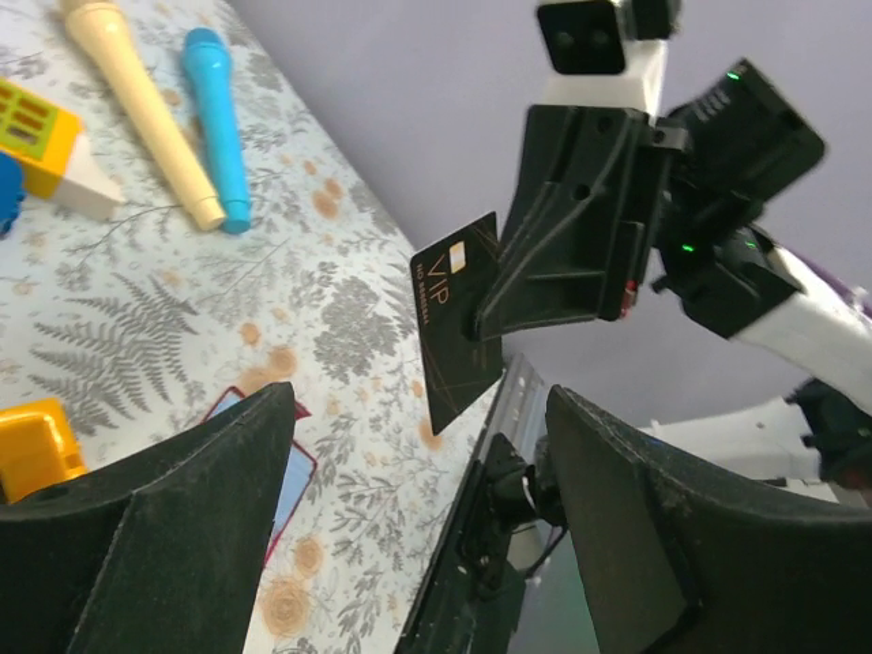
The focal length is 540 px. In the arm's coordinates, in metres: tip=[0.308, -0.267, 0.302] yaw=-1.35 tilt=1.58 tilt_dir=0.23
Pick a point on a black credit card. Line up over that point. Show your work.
Black credit card: pixel (455, 271)
Spot straight below the gripper: (59, 589)
Error right in the picture ≈ 0.022 m
Error up in the picture ≈ 0.070 m
Picture right, in the arm's axes = (cos(yaw), sin(yaw)) = (cos(-1.35), sin(-1.35)) = (0.219, -0.976)
Picture up, in the arm's axes = (-sin(yaw), cos(yaw)) = (0.976, 0.219)
Move = error right × picture right + error up × picture up = 0.022 × (0.219, -0.976) + 0.070 × (0.976, 0.219) = (0.073, -0.006) m
Goal = tip + move = (0.308, -0.267) + (0.073, -0.006) = (0.381, -0.273) m
Distance to move = √(0.073² + (-0.006)²) = 0.073 m
Lined up to begin with (within 0.02 m)? 0.073 ≥ 0.02, so no
